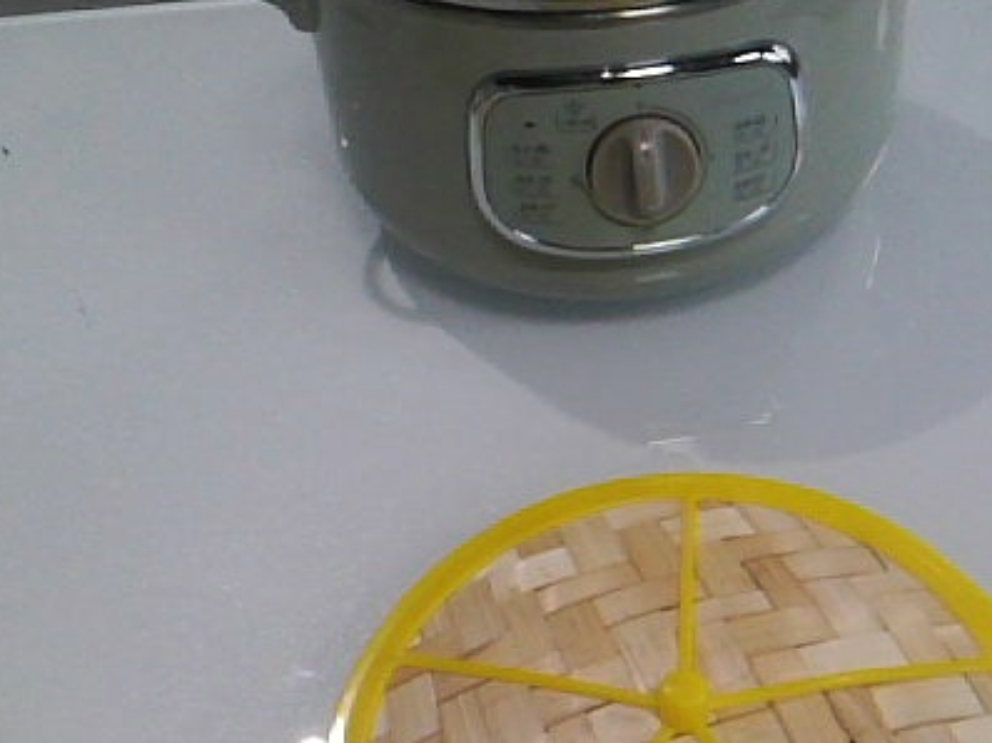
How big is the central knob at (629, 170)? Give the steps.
True span ≈ 4.0 cm
Endpoints: (589, 170), (701, 170)
Span in pixels = 701 - 589 = 112 px
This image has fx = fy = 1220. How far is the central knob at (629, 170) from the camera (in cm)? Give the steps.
Depth = focal length · true span / span in pixels = 1220 · 4.0 / 112 = 43.6 cm
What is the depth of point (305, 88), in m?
0.641
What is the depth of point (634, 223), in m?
0.449
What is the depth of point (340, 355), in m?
0.512
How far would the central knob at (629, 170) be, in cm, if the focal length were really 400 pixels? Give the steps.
Depth = focal length · true span / span in pixels = 400 · 4.0 / 112 = 14.3 cm
